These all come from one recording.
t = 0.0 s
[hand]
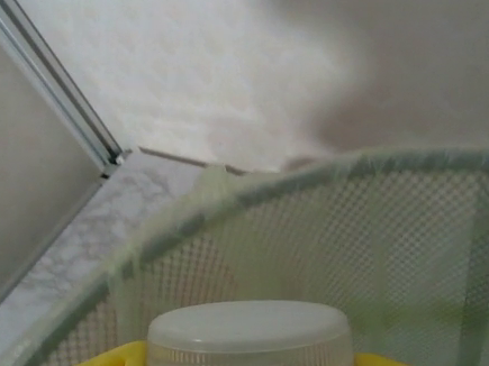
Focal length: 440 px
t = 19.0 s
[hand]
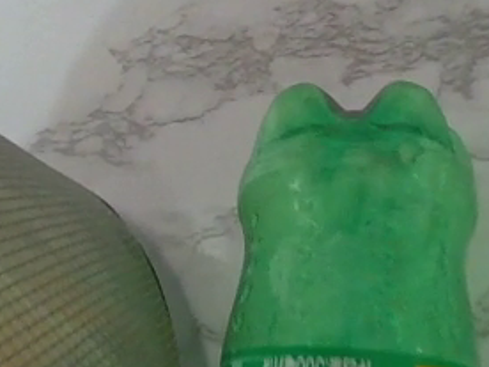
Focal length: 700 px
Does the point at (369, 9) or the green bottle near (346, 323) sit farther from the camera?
the point at (369, 9)
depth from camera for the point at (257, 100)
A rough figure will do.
about 254 millimeters
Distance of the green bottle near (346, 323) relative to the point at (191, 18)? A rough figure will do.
about 178 millimeters
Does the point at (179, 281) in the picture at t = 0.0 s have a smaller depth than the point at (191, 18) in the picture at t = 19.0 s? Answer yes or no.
yes
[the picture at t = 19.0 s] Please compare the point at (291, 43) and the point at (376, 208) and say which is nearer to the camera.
the point at (376, 208)
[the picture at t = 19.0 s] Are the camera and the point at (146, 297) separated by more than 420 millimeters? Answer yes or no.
no
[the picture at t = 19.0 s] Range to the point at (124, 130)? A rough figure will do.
about 281 millimeters
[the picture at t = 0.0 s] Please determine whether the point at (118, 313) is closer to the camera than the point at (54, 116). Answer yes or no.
yes
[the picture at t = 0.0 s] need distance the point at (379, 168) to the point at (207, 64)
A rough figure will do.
about 336 millimeters
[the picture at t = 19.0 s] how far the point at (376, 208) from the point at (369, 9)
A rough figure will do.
about 112 millimeters
